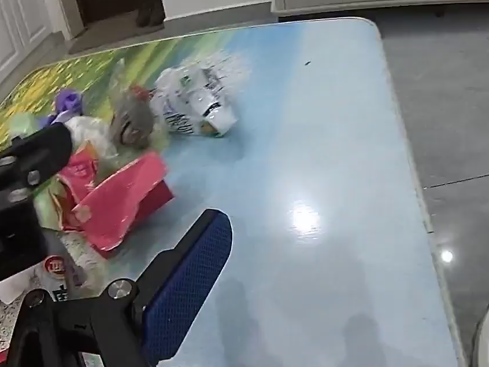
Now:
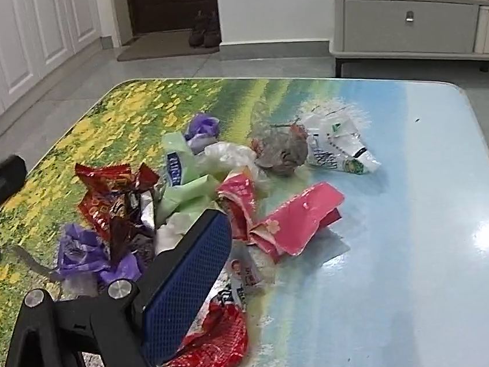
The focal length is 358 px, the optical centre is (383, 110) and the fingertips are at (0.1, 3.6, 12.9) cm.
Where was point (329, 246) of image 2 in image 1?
[165, 233]
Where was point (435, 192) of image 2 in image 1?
[313, 151]
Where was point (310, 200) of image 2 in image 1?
[131, 177]
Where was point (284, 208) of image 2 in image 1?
[98, 190]
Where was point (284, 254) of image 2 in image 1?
[99, 248]
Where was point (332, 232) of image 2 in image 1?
[169, 215]
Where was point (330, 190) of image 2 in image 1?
[155, 162]
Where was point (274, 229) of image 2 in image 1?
[84, 217]
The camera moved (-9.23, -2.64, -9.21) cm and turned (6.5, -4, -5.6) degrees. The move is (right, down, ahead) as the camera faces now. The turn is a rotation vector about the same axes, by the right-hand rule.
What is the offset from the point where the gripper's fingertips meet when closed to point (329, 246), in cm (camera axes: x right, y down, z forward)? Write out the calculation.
In image 1: (165, 233)
Lens distortion: too large to triangulate
Estimated depth: about 28.3 cm
Right of the camera: about -4.5 cm
Down from the camera: about 11.4 cm
Offset = (right, down, depth) - fingertips = (-4.5, 11.4, 28.3) - (0.1, 3.6, 12.9) = (-4.6, 7.8, 15.4) cm
If I closed now, would that point be between the fingertips? no
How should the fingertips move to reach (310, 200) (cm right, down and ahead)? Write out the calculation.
In image 1: (131, 177)
Lens distortion: too large to triangulate
Estimated depth: about 28.3 cm
Right of the camera: about -6.0 cm
Down from the camera: about 7.4 cm
Offset = (right, down, depth) - fingertips = (-6.0, 7.4, 28.3) - (0.1, 3.6, 12.9) = (-6.1, 3.8, 15.4) cm
If I closed now, would that point be between the fingertips? no
